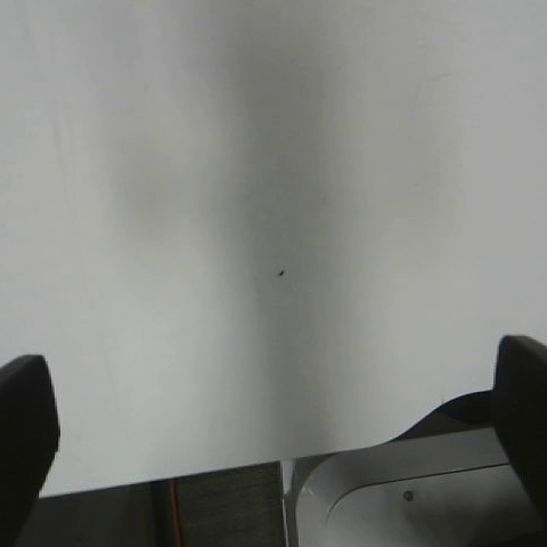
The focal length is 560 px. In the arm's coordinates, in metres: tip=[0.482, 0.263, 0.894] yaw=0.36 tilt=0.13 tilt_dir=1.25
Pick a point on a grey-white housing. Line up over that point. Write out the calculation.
Grey-white housing: pixel (417, 496)
Spot straight below the gripper: (245, 223)
Gap right in the picture ≈ 0.103 m
Gap up in the picture ≈ -0.164 m
Picture right, in the arm's axes = (cos(yaw), sin(yaw)) = (cos(0.36), sin(0.36)) = (0.936, 0.352)
Picture up, in the arm's axes = (-sin(yaw), cos(yaw)) = (-0.352, 0.936)
Move = gap right × picture right + gap up × picture up = 0.103 × (0.936, 0.352) + (-0.164) × (-0.352, 0.936) = (0.154, -0.117) m
Goal = tip + move = (0.482, 0.263) + (0.154, -0.117) = (0.636, 0.146) m
Length of the move = √(0.154² + (-0.117)²) = 0.193 m
Lined up before moving (within 0.02 m)? 0.193 ≥ 0.02, so no
